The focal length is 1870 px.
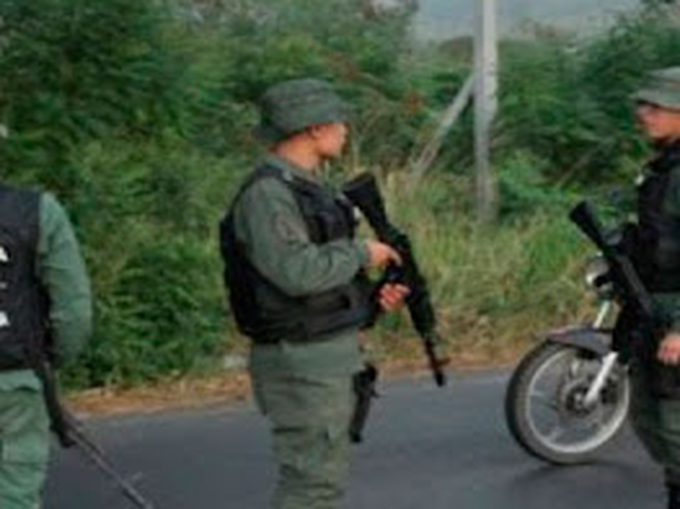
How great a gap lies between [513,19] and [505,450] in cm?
1573

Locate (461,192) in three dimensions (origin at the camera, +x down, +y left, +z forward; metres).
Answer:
(-0.48, -0.94, 14.40)

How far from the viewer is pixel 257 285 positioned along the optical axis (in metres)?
5.47

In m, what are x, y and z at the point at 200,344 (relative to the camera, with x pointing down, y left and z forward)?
(0.51, 0.78, 10.51)

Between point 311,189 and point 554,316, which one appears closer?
point 311,189

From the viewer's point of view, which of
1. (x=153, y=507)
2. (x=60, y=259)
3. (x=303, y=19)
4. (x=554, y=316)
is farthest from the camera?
(x=303, y=19)

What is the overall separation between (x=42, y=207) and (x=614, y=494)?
315 centimetres

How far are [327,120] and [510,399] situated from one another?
2.82m

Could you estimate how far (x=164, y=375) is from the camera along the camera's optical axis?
33.7 feet

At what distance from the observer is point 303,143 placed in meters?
5.52

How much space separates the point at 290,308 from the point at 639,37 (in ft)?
36.5

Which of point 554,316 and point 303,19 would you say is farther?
point 303,19

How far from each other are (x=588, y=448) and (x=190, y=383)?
9.48 ft

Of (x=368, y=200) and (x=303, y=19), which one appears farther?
(x=303, y=19)

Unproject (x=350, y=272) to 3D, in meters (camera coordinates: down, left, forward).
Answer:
(0.05, -0.03, 5.40)

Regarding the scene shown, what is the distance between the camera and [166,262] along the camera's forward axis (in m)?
10.8

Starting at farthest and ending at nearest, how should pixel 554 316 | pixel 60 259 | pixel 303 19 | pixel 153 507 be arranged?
pixel 303 19, pixel 554 316, pixel 153 507, pixel 60 259

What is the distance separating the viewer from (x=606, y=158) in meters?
15.2

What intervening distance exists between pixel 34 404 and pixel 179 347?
206 inches

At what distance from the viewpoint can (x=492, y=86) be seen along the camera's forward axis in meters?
14.4

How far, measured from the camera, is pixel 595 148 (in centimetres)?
1513

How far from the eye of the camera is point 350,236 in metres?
5.58

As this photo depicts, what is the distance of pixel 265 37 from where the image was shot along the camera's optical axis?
56.8 ft
